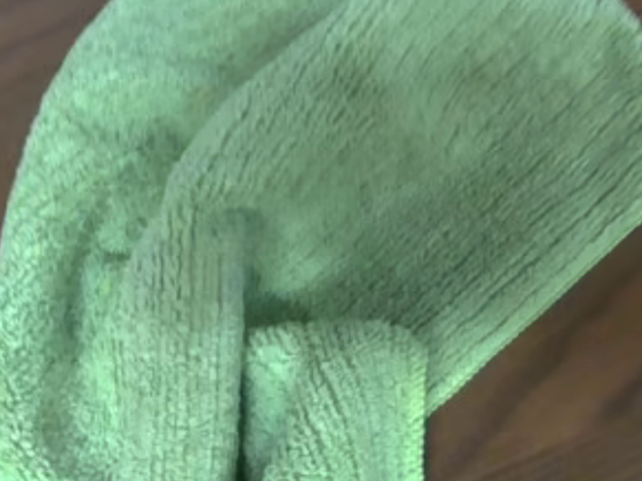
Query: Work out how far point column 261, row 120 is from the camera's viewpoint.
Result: Its depth is about 8.1 in.
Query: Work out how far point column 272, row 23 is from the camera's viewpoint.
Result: Its depth is about 9.3 in.
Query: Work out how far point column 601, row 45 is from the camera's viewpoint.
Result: Its depth is about 8.9 in.
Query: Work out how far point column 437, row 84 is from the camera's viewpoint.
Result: Its depth is about 8.8 in.
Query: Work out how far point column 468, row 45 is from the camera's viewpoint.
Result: Its depth is about 8.8 in.
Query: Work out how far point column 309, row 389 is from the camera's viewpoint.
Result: Its depth is about 7.5 in.
